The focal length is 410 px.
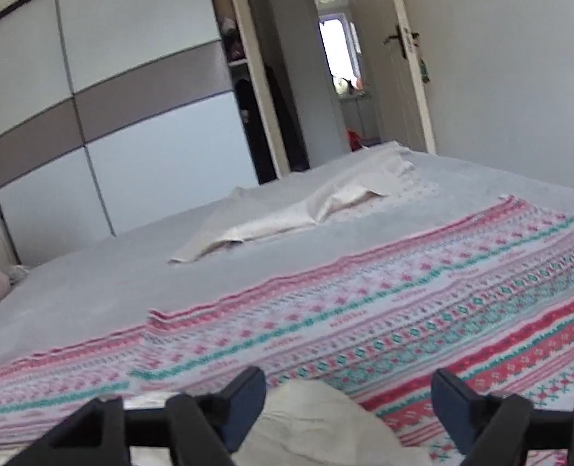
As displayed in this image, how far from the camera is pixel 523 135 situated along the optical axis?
1.36 m

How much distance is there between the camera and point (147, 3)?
6.084 feet

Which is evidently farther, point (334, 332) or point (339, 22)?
point (339, 22)

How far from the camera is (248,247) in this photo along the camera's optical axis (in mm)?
754

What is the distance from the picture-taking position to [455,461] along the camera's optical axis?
7.67 inches

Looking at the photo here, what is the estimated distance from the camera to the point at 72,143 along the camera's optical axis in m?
2.01

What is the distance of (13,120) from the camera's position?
1.94 metres

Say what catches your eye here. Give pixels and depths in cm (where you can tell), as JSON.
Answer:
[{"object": "sliding wardrobe", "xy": [112, 105], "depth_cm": 197.9}, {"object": "white garment", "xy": [319, 429]}, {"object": "beige cloth", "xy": [297, 210], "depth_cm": 79.8}, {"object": "open door", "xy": [379, 62], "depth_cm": 226.8}]

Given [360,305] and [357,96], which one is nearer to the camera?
[360,305]

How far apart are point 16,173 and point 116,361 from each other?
215.7cm

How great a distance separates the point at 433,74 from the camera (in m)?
1.83

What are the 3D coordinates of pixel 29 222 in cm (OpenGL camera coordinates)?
(-155.6, 10.9, -209.2)

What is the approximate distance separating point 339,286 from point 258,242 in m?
0.30

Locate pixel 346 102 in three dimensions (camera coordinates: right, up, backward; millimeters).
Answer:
(599, 1403, -4176)

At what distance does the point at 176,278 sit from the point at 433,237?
0.44 meters

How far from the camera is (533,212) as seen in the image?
51.2 cm

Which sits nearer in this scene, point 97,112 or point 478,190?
point 478,190

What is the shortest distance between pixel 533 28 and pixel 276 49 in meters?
2.83
